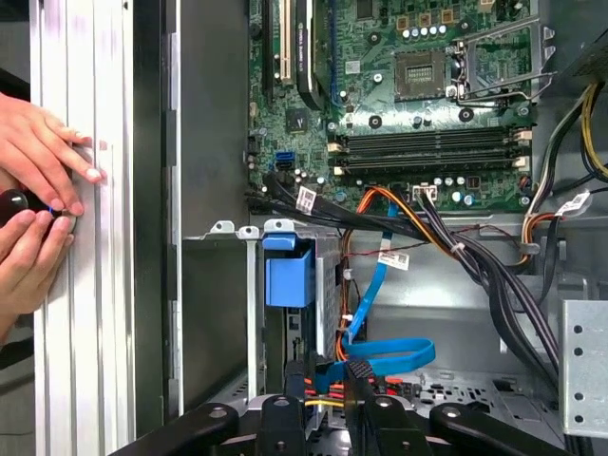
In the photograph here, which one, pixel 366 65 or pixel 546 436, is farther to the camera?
pixel 366 65

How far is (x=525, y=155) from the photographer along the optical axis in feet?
0.95

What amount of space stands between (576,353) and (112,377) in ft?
1.46

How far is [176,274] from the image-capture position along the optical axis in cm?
21.6

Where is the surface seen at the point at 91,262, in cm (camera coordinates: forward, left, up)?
(43.7, 24.6, -3.4)

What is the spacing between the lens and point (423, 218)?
28.2cm

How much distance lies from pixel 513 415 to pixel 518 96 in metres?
0.24

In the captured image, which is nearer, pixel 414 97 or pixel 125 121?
pixel 414 97

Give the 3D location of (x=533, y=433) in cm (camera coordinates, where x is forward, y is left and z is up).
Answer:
(24.1, -15.0, -13.0)

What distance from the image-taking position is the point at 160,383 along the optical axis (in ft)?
0.69

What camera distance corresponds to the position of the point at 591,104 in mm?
276

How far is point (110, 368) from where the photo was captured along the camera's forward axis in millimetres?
429

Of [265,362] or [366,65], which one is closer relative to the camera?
[265,362]

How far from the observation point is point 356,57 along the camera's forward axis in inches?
13.39

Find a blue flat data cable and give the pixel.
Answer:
(395, 359)

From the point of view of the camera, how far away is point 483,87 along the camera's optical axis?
1.016ft

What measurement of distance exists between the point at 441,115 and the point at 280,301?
22.1cm

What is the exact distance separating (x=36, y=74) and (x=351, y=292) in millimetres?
465
